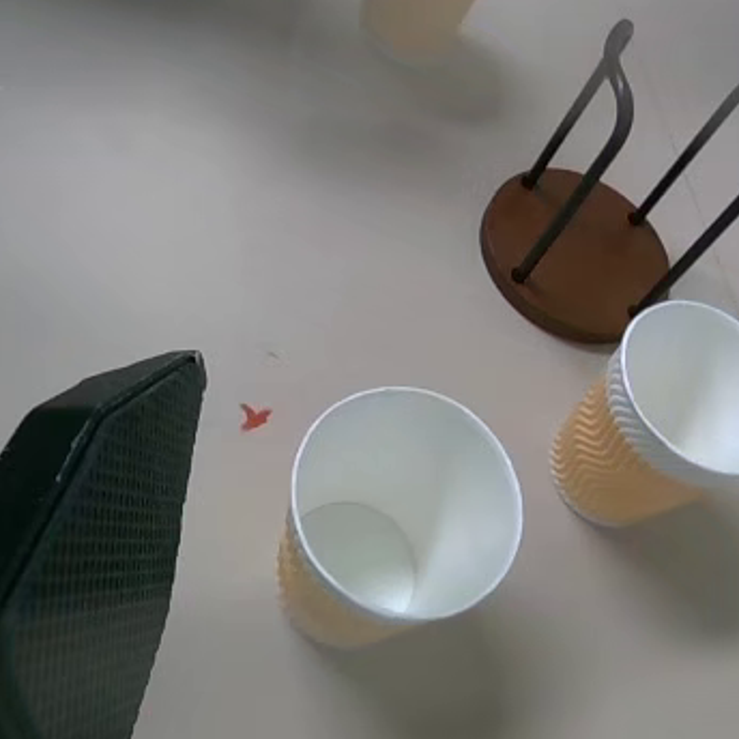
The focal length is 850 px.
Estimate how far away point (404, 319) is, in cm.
39.2
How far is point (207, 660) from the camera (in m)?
0.292
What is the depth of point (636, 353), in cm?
33.2
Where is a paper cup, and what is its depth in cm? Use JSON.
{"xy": [688, 415], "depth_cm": 35.2}
